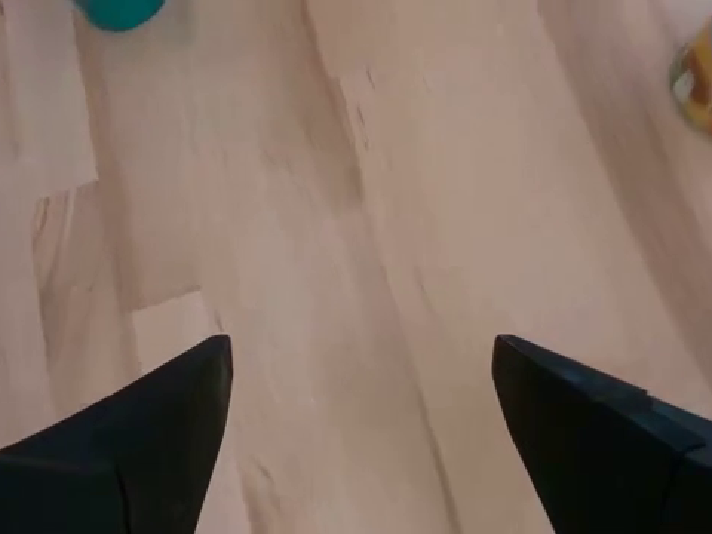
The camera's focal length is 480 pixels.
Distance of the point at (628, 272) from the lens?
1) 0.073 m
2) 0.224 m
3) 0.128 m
2
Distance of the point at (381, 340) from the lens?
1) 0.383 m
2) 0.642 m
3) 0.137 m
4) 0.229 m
4
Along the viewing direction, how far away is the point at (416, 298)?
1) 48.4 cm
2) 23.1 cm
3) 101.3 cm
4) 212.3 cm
2
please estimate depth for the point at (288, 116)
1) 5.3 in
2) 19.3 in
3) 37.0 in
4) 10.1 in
4
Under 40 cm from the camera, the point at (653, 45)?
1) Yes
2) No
1
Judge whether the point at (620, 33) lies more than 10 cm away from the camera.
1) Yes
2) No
1
